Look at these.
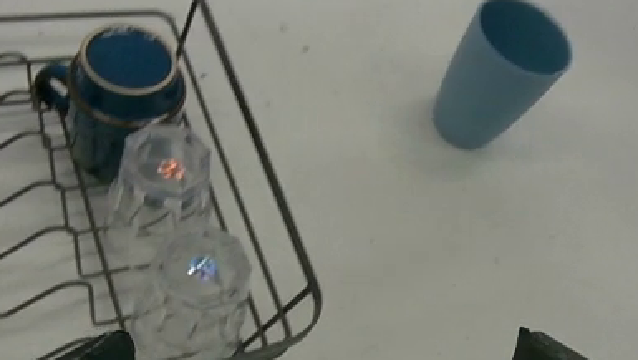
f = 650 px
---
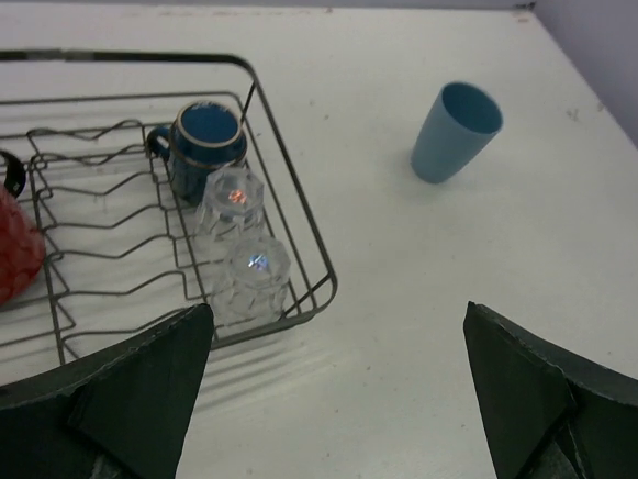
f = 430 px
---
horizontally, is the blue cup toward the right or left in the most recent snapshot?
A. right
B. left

A. right

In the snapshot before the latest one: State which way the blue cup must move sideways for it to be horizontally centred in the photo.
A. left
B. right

A. left

